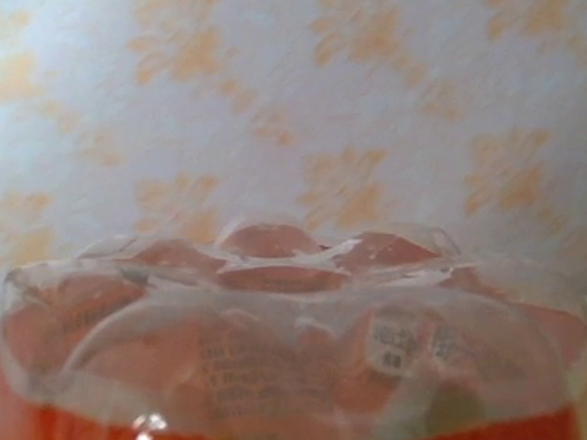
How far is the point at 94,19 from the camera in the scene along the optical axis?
1.045 ft

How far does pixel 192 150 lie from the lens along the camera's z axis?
0.336 m

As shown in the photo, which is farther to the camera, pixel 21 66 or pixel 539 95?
pixel 539 95

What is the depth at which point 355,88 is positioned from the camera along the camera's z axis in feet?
1.099

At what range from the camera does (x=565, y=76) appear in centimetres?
34.2

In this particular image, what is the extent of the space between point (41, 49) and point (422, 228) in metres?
0.226

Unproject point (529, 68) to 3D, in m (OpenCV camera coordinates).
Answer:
(0.129, -0.082, 0.340)

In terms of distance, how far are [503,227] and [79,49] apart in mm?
253

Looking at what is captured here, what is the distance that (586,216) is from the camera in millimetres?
361

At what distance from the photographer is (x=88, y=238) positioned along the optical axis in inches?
13.47

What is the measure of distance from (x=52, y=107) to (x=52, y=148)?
0.070ft

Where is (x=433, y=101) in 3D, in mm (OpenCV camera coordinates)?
(77, -64, 340)

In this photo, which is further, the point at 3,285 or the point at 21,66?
the point at 3,285

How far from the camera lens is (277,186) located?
344 mm

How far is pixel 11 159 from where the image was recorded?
0.331 m

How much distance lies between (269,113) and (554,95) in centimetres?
15.8

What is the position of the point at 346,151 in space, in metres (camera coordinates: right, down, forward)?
(0.029, -0.037, 0.343)

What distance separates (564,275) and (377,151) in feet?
0.457

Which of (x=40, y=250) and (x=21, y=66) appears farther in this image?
(x=40, y=250)

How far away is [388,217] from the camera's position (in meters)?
0.352

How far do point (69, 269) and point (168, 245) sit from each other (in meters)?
0.056
